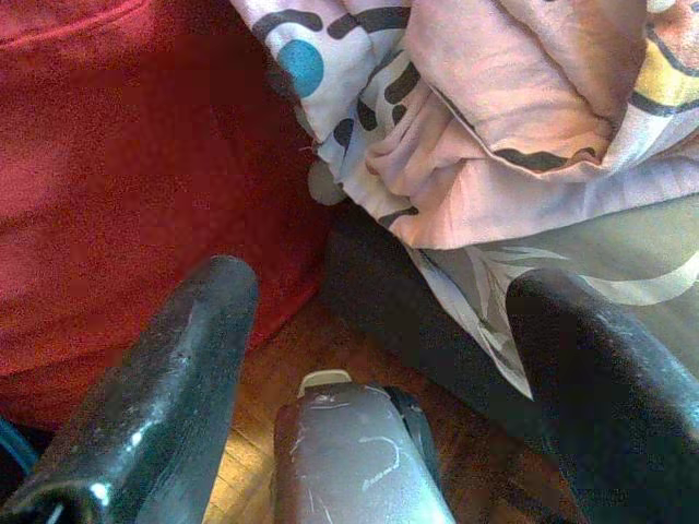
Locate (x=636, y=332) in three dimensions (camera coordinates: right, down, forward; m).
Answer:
(0.045, 0.011, 0.069)

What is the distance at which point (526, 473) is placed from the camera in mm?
553

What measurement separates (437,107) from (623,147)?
86mm

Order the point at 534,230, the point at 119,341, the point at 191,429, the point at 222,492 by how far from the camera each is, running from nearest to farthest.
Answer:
the point at 191,429 < the point at 534,230 < the point at 119,341 < the point at 222,492

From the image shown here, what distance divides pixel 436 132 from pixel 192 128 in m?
0.194

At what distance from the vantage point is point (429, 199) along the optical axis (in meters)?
0.246

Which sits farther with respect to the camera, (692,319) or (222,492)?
(222,492)

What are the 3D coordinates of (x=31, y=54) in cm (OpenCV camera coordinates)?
(-13.8, -9.1, 19.0)

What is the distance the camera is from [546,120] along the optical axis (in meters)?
0.183

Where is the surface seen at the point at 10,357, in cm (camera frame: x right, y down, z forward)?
(-23.8, 6.7, 30.6)

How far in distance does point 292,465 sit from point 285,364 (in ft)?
1.393

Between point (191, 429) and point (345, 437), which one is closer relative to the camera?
point (191, 429)

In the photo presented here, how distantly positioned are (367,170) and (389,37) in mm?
89

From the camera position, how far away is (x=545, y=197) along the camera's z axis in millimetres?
217

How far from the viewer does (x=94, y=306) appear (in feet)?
1.090

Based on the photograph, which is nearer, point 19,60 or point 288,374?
point 19,60

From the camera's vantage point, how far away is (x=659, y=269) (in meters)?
0.235

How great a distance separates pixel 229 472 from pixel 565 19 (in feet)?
1.820

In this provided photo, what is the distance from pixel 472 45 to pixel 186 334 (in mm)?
178

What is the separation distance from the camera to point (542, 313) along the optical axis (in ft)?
0.284

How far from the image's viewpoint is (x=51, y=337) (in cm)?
32.0

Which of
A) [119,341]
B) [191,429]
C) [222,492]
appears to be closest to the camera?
[191,429]

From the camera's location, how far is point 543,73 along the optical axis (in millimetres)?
182
